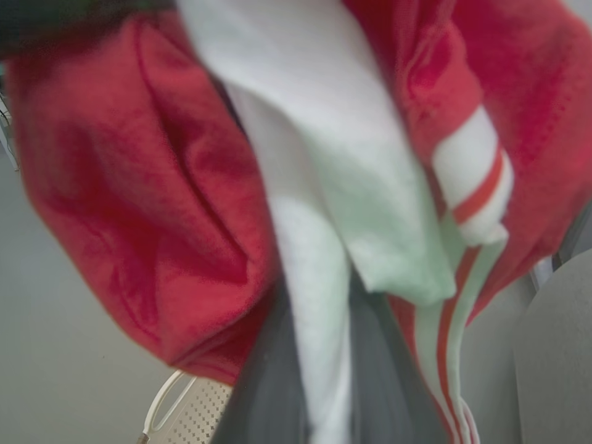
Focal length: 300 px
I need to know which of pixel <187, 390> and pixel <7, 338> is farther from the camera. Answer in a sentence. The more distant is pixel <7, 338>.
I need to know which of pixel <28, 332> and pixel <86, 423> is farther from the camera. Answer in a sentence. The more distant is pixel <28, 332>.
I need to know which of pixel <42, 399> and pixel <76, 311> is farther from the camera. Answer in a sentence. The more distant is pixel <76, 311>.
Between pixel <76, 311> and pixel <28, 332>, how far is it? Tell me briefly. 11.3 cm
